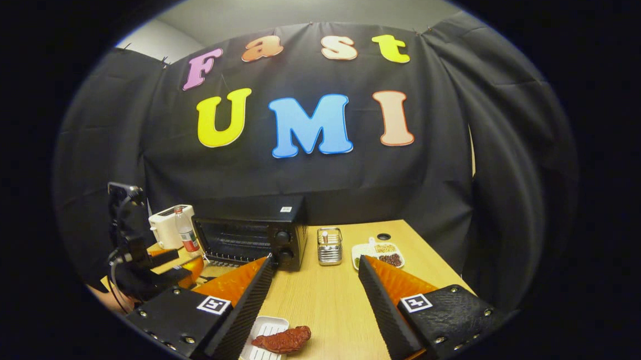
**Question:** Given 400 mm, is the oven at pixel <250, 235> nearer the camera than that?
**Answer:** No.

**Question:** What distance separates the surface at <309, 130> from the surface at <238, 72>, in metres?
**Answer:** 0.555 m.

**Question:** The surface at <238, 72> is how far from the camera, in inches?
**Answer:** 27.4 in.

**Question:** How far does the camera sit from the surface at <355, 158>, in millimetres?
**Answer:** 741 mm.

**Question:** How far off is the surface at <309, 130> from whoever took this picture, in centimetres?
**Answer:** 73.0 cm.

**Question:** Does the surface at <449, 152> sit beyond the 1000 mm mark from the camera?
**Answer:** No.

